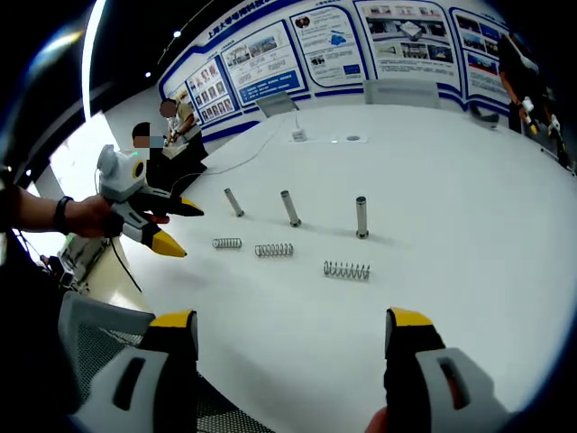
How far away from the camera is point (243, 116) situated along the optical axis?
8.640ft

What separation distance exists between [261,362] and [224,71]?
3308 mm

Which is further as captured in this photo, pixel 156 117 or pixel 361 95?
pixel 156 117

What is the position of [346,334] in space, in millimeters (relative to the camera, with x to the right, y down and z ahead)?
(51, 104, 152)

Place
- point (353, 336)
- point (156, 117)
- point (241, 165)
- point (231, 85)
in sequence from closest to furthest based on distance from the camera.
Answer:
point (353, 336) < point (241, 165) < point (231, 85) < point (156, 117)

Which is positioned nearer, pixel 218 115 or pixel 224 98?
pixel 224 98

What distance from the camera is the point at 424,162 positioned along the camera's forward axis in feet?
1.02

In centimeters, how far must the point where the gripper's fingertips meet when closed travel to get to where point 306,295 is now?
7.3

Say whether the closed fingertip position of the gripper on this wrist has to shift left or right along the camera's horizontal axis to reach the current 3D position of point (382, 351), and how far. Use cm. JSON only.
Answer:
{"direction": "right", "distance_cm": 7.7}

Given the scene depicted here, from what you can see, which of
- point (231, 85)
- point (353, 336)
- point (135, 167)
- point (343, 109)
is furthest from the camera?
point (231, 85)

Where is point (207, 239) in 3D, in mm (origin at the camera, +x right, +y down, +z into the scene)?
(-155, 29, 323)

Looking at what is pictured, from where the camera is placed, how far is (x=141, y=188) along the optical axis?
0.23 metres

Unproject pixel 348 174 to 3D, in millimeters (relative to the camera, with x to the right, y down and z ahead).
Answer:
(108, -95, 347)

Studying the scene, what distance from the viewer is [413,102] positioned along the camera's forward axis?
689mm

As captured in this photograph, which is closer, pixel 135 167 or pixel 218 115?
pixel 135 167

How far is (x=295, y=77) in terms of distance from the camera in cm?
181.6

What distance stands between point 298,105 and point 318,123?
71.41 inches

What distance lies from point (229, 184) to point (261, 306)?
36.1 centimetres

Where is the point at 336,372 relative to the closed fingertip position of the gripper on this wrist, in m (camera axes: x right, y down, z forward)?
(0.035, 0.069, 0.001)

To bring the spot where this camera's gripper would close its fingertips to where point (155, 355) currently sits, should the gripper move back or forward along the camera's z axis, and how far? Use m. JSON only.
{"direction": "back", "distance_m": 0.073}

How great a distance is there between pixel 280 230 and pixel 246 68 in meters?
2.81

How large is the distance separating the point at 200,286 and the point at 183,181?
0.48m

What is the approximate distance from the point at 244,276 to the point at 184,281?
0.12 meters

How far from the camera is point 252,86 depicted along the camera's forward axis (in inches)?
84.50

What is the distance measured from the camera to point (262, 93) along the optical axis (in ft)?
7.16

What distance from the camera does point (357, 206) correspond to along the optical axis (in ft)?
0.66

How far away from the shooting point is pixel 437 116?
52.8 cm
